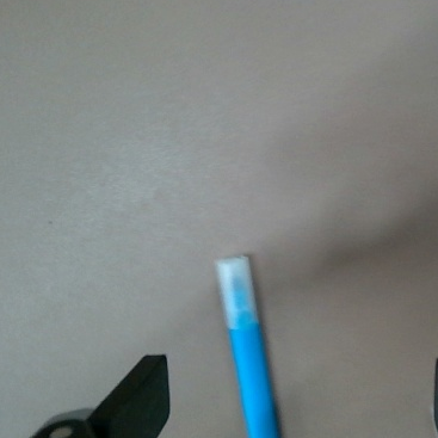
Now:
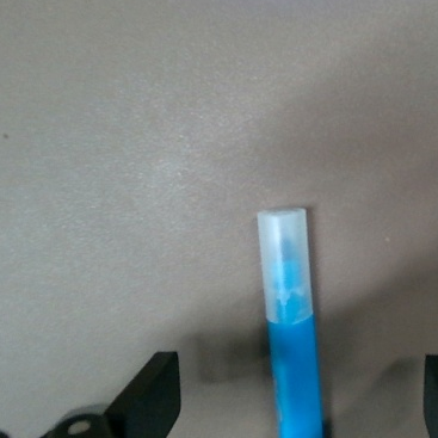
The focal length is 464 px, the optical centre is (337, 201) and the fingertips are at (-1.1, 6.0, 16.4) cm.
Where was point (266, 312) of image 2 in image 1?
[227, 323]
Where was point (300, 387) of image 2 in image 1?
[253, 374]
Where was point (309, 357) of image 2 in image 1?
[258, 353]
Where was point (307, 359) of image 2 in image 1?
[256, 355]
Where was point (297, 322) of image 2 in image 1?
[247, 329]
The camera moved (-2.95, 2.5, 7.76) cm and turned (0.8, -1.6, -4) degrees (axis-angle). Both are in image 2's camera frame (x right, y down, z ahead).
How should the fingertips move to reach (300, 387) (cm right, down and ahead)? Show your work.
In image 1: (253, 374)
Lens distortion: small
Corrected for the turn = (253, 374) rotated by (-0.8, 1.6, 4) degrees = (254, 375)
Shift in x = 254 - 300 = -46 px
Pixels from centre = 254 - 337 = -83 px
Depth = (focal length * move right - pixels from centre * move ahead) / shift = (464 * (-2.95) - (-83) * 7.76) / (-46) = (-1368.8 - (-644.08)) / (-46) = -724.72 / (-46) = 15.8 cm
Right of the camera = (x - centre x) * depth / focal length = (300 - 337) * 15.8 / 464 = -1.3 cm
Down from the camera = (y - centre y) * depth / focal length = (387 - 201) * 15.8 / 464 = 6.3 cm
From the fingertips = (right, down, depth) - fingertips = (-1.3, 6.3, 15.8) - (-1.1, 6.0, 16.4) = (-0.2, 0.3, -0.6) cm
Would the fingertips close on that exact spot? yes
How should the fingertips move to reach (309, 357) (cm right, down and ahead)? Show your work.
In image 1: (258, 353)
Lens distortion: small
Corrected for the turn = (258, 353) rotated by (-0.8, 1.6, 4) degrees = (260, 354)
Shift in x = 260 - 309 = -49 px
Pixels from centre = 260 - 337 = -77 px
Depth = (focal length * move right - pixels from centre * move ahead) / shift = (464 * (-2.95) - (-77) * 7.76) / (-49) = (-1368.8 - (-597.52)) / (-49) = -771.28 / (-49) = 15.7 cm
Right of the camera = (x - centre x) * depth / focal length = (309 - 337) * 15.7 / 464 = -0.9 cm
Down from the camera = (y - centre y) * depth / focal length = (357 - 201) * 15.7 / 464 = 5.3 cm
From the fingertips = (right, down, depth) - fingertips = (-0.9, 5.3, 15.7) - (-1.1, 6.0, 16.4) = (0.2, -0.7, -0.7) cm
Would the fingertips close on that exact spot? yes
